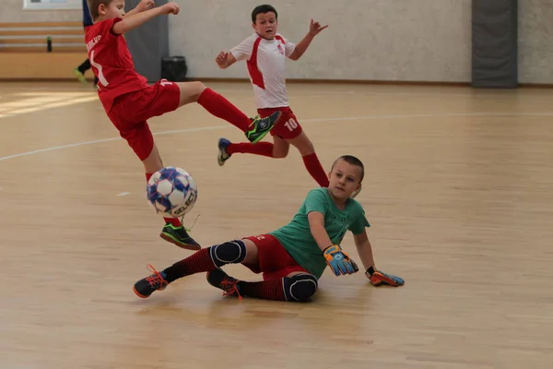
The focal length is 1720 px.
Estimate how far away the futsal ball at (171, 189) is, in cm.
879.4
